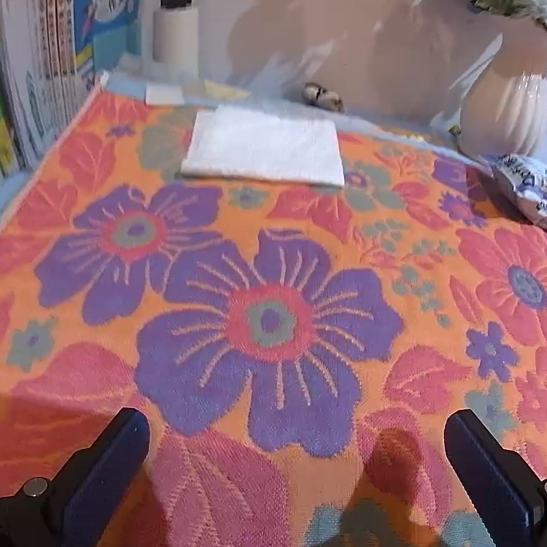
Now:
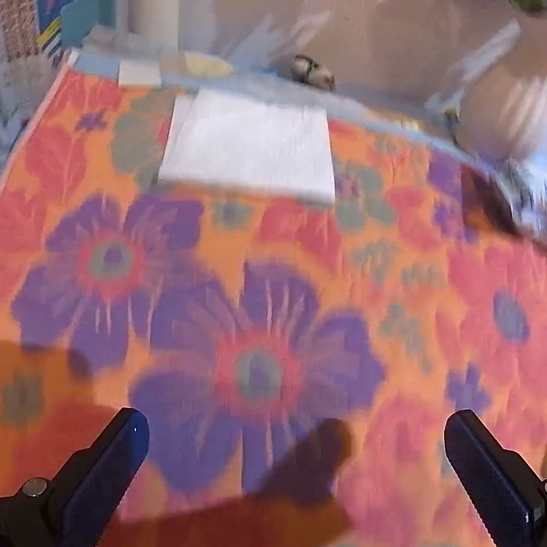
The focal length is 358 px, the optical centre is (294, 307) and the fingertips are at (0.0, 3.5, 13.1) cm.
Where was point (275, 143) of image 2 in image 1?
[288, 146]
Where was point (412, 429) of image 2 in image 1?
[434, 381]
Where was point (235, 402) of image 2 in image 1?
[246, 345]
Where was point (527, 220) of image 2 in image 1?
[531, 196]
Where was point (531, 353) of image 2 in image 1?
out of view
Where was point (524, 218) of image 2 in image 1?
[528, 195]
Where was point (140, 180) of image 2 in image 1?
[165, 175]
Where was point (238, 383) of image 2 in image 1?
[249, 329]
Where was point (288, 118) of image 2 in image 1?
[300, 127]
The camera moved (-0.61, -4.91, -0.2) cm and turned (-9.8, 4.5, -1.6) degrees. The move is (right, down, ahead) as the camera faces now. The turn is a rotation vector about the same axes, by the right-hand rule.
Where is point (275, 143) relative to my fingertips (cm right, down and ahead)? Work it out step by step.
In image 1: (288, 146)
Lens distortion: significant, but it mostly cancels in the depth
Without the rotation = (288, 146) rotated by (9.8, -4.5, 1.6) degrees = (264, 64)
Parallax in y = 64 - 143 = -79 px
Pixels from centre = 64 - 307 = -243 px
Depth = (focal length * move down - pixels from centre * move ahead) / parallax = (358 * (-4.91) - (-243) * (-0.2)) / (-79) = (-1757.78 - 48.6) / (-79) = -1806.38 / (-79) = 22.9 cm
Right of the camera: about -1.3 cm
Down from the camera: about -11.4 cm
Offset = (right, down, depth) - fingertips = (-1.3, -11.4, 22.9) - (0.0, 3.5, 13.1) = (-1.3, -14.9, 9.8) cm
Between the fingers? no
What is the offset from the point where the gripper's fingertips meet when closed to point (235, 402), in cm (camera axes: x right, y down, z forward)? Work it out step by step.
In image 1: (246, 345)
Lens distortion: small
Without the rotation = (246, 345) rotated by (9.8, -4.5, 1.6) degrees = (217, 282)
Parallax in y = 282 - 402 = -120 px
Pixels from centre = 282 - 307 = -25 px
Depth = (focal length * move down - pixels from centre * move ahead) / parallax = (358 * (-4.91) - (-25) * (-0.2)) / (-120) = (-1757.78 - 5) / (-120) = -1762.78 / (-120) = 14.7 cm
Right of the camera = (x - centre x) * depth / focal length = (235 - 294) * 14.7 / 358 = -2.4 cm
Down from the camera = (y - centre y) * depth / focal length = (402 - 307) * 14.7 / 358 = 3.9 cm
Offset = (right, down, depth) - fingertips = (-2.4, 3.9, 14.7) - (0.0, 3.5, 13.1) = (-2.4, 0.4, 1.6) cm
Between the fingers? maybe
